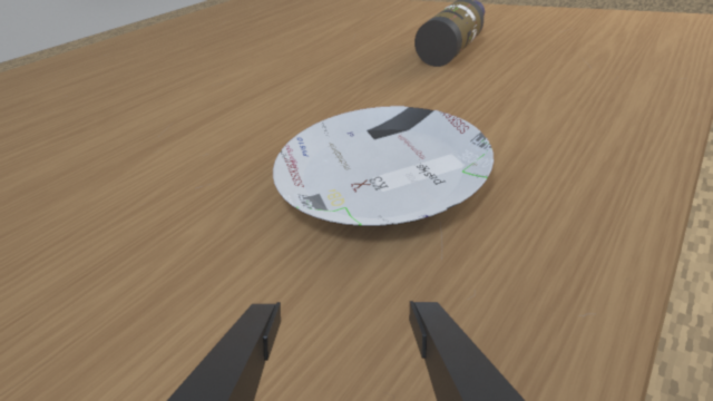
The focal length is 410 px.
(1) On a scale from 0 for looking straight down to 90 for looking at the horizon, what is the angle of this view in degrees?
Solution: 53 deg
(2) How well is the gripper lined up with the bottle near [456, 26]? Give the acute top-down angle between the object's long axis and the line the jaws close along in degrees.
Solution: 57 deg
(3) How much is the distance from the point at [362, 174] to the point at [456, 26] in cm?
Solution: 25.6 centimeters
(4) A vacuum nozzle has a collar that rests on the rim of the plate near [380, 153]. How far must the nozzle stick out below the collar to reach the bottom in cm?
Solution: 1.3 centimeters
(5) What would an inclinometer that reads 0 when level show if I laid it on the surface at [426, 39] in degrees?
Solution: 90 deg
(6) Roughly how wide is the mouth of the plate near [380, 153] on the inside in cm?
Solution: 16.7 centimeters
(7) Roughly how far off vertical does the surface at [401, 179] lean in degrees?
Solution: 90 deg
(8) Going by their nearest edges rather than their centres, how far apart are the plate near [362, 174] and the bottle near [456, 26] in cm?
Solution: 14.2 centimeters
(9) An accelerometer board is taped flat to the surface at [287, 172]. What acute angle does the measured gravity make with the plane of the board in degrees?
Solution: 58 deg
